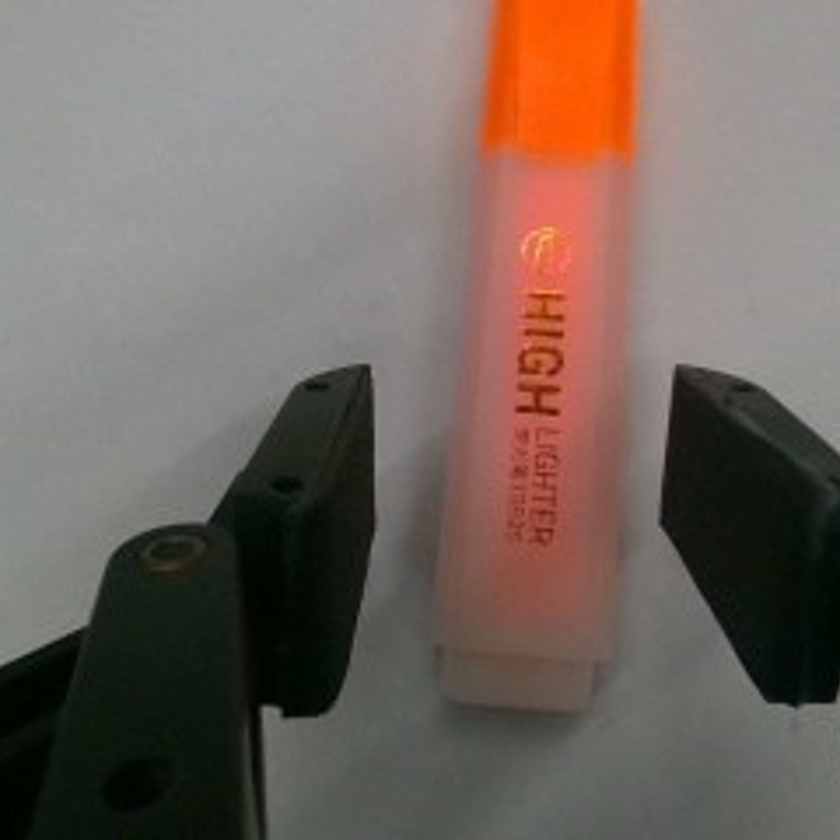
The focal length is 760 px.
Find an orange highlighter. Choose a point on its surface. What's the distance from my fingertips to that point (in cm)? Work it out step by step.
Where the fingertips would meet: pixel (537, 471), depth ~ 11.4 cm
Orange highlighter: pixel (526, 558), depth ~ 9.6 cm
Forward = object depth - fingertip depth = 9.6 - 11.4 = -1.8 cm
Right of the fingertips ~ -0.3 cm
Down from the fingertips ~ 1.0 cm
Total distance = sqrt(forward**2 + right**2 + down**2) = sqrt((-1.8)**2 + (-0.3)**2 + 1.0**2) = 2.1 cm
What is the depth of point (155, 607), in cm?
6.2
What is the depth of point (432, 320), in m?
0.125
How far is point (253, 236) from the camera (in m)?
0.127
